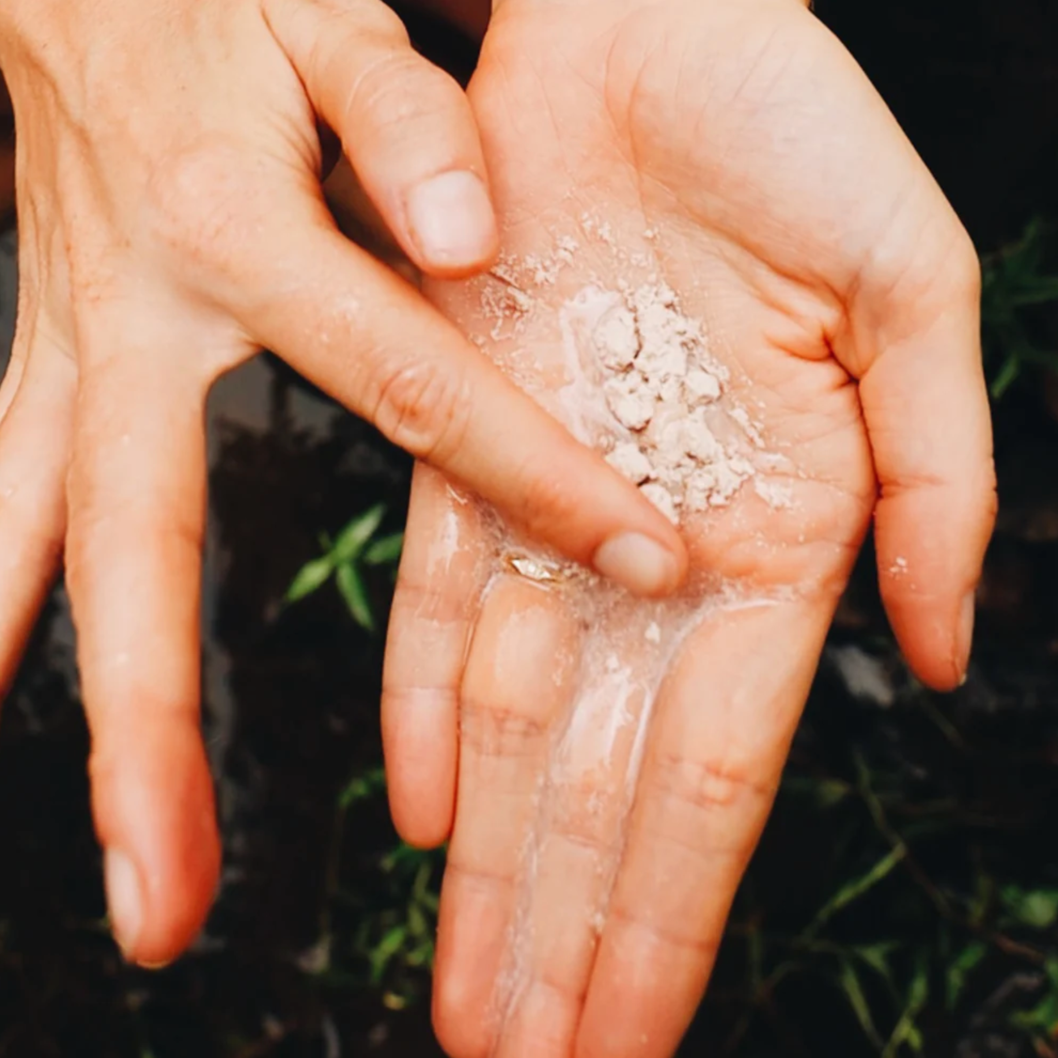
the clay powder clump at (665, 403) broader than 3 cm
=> Nope.
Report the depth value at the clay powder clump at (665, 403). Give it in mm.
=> 216 mm.
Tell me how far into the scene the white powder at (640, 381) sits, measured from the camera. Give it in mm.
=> 216 mm.
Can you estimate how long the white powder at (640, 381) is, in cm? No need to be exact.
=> 5 cm.
